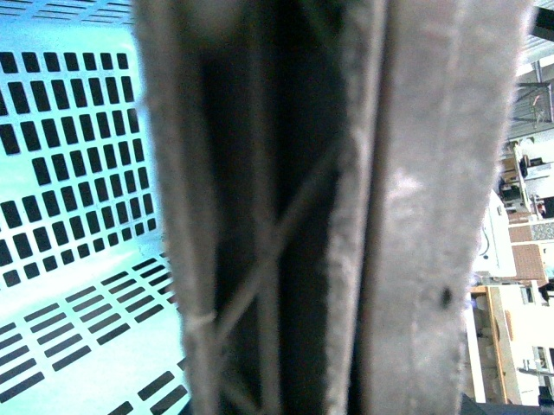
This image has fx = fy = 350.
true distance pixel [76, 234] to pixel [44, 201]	37 millimetres.
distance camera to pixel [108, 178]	289 millimetres.
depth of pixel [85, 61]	250 millimetres.
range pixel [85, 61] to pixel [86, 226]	129 millimetres.
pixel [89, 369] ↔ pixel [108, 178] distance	148 millimetres.
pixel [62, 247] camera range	276 millimetres.
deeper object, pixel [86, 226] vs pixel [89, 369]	Pixel [86, 226].
